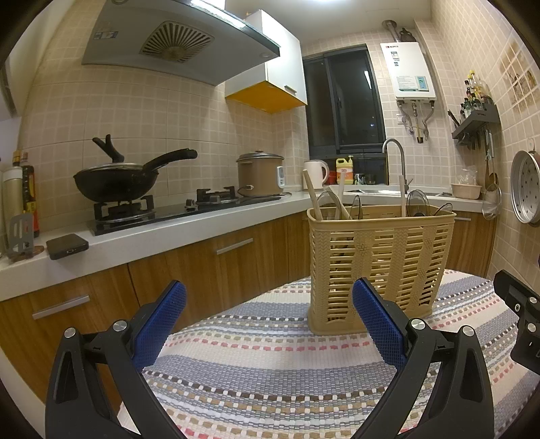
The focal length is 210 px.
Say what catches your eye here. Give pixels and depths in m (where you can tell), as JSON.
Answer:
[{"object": "striped woven cloth", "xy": [270, 364], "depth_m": 0.191}, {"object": "phone", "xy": [66, 246]}, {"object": "rice cooker", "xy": [260, 174], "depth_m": 1.092}, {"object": "tan slatted plastic utensil basket", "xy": [377, 266], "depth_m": 0.199}, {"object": "white counter", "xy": [152, 236], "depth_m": 0.373}, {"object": "black wok", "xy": [115, 182], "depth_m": 0.449}]

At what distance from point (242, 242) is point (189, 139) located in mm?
783

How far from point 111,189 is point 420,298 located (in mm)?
720

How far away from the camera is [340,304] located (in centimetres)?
21.7

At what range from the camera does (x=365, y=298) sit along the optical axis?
8.9cm

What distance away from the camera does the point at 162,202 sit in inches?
37.52

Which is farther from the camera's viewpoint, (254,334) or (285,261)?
(285,261)

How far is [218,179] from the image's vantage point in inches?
48.70

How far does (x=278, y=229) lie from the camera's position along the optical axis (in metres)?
0.767

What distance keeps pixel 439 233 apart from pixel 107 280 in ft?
1.743

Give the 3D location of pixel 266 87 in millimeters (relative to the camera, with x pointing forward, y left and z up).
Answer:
(1094, 26, 852)

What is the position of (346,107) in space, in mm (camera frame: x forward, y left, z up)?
(1526, -669, 1031)

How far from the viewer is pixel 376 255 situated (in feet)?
0.642

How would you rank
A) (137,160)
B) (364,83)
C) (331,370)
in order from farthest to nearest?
(364,83) > (137,160) > (331,370)

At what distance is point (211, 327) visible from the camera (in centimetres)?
25.4

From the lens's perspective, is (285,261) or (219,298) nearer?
(219,298)

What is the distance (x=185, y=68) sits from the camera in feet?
2.773

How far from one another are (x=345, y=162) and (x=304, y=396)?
1.733 m
